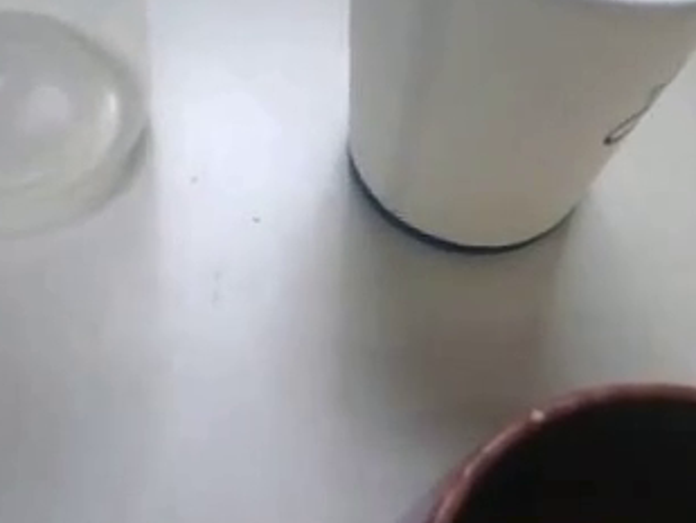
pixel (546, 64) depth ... 0.169 metres
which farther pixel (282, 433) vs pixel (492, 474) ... pixel (282, 433)
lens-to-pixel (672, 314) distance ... 0.226 metres
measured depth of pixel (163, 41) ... 0.252 metres
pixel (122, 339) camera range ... 0.211 metres
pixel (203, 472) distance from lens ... 0.198 metres
